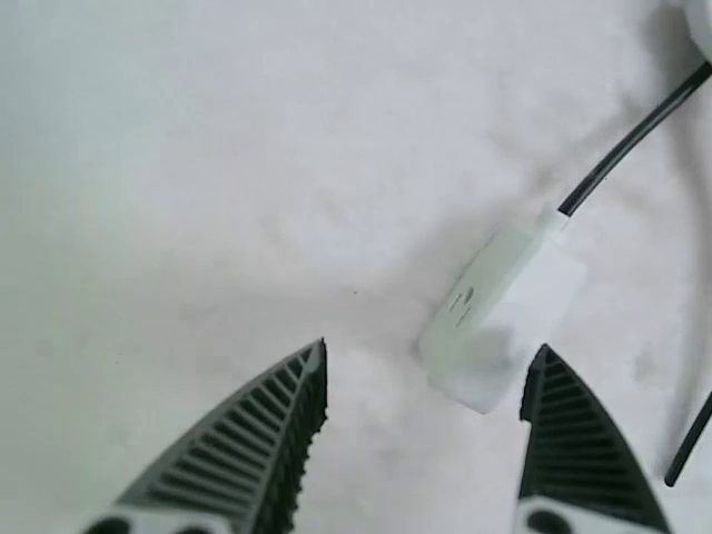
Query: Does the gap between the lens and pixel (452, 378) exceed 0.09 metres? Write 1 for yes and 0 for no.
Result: 1
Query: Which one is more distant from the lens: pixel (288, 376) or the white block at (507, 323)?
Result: white block at (507, 323)
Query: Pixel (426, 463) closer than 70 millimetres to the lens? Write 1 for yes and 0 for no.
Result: 0
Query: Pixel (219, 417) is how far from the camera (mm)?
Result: 97
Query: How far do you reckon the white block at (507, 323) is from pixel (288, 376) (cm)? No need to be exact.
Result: 7
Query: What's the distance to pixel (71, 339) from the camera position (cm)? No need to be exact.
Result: 17
